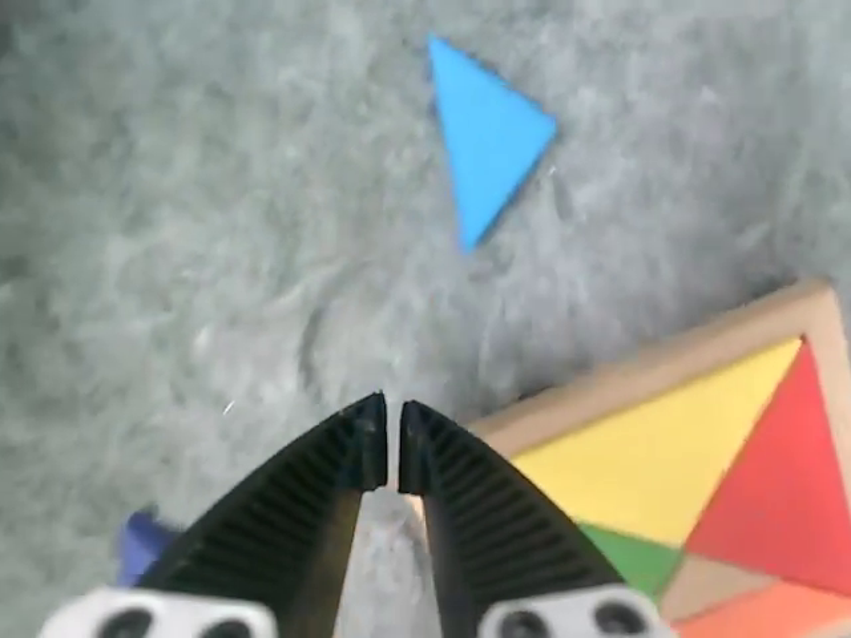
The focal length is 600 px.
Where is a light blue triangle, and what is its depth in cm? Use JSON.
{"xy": [488, 130], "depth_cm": 14.0}
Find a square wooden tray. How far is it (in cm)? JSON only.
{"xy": [601, 379], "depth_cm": 16.1}
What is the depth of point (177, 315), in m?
0.151
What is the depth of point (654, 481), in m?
0.165
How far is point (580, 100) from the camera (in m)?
0.143
